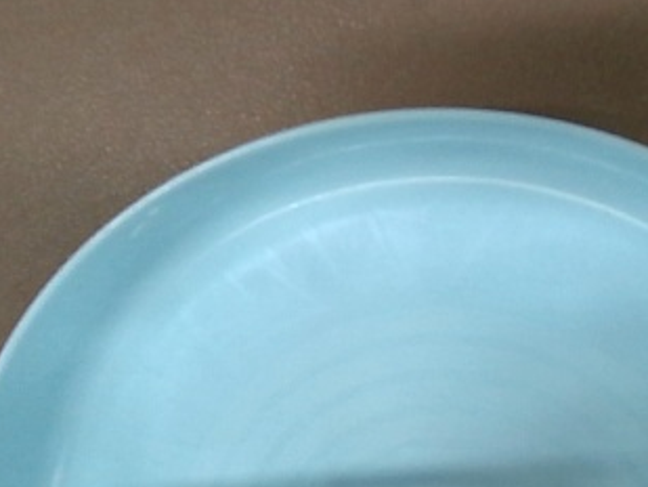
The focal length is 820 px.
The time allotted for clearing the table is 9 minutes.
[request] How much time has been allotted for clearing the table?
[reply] The time allotted is 9 minutes.
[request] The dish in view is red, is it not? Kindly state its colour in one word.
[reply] Blue.
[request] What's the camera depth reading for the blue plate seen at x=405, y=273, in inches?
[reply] Roughly 5.7 in.
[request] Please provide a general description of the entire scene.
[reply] A light blue plate with a raised rim fills most of the view and is only partly in frame. It appears empty, with faint reflections and faint curved rings on its surface. A plain brown surface is visible beyond its edge.
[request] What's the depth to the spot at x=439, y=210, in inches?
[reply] Roughly 5.5 in.
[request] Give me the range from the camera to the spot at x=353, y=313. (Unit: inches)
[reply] Roughly 5.9 in.
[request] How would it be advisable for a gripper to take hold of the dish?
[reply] Gently, by its raised rim.
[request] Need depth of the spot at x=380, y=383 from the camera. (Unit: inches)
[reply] Roughly 5.9 in.
